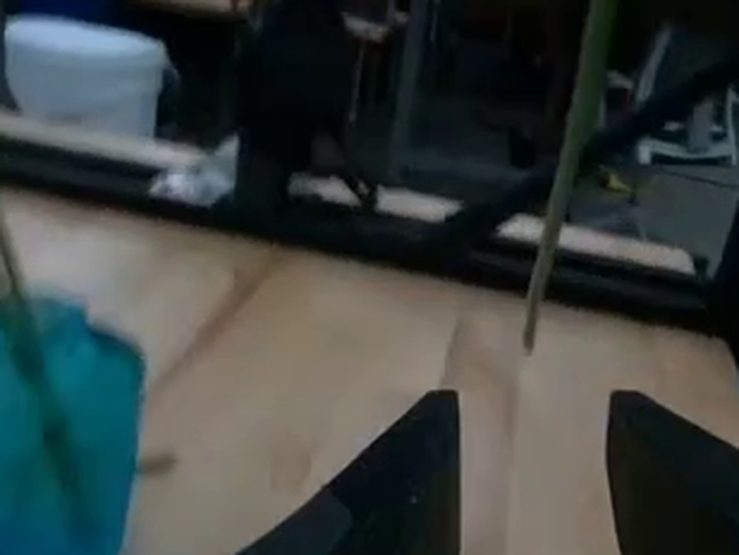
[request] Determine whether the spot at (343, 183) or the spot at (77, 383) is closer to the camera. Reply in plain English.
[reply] The spot at (77, 383) is the nearer one.
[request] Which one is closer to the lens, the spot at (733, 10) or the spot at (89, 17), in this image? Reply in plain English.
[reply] Closer: the spot at (733, 10)
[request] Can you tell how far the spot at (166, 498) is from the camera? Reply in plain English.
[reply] Estimated at 33.2 cm.
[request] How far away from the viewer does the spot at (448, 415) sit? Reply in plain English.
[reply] I'd estimate 9.6 cm.
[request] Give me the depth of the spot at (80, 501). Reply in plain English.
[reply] It's roughly 27.5 cm from the lens.
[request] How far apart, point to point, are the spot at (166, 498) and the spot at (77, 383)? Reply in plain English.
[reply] roughly 9.2 cm
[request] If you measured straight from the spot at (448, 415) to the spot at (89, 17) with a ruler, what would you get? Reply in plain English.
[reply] Around 287.5 cm.
